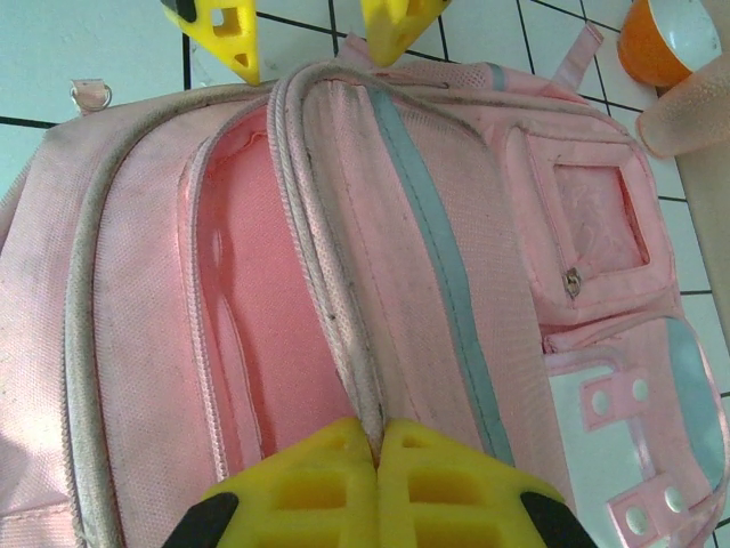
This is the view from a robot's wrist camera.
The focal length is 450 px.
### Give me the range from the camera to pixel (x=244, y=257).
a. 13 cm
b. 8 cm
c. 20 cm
a

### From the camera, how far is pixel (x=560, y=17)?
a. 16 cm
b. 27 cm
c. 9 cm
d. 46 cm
d

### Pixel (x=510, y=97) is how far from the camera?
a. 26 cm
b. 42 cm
a

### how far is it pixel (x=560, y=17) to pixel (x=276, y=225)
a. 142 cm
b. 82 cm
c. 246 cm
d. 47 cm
d

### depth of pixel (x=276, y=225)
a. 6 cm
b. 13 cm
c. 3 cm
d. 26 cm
b

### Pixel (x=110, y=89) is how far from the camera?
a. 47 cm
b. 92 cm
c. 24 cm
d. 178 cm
c

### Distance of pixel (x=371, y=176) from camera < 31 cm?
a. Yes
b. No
a

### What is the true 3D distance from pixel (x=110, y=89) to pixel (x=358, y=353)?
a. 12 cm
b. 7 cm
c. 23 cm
c

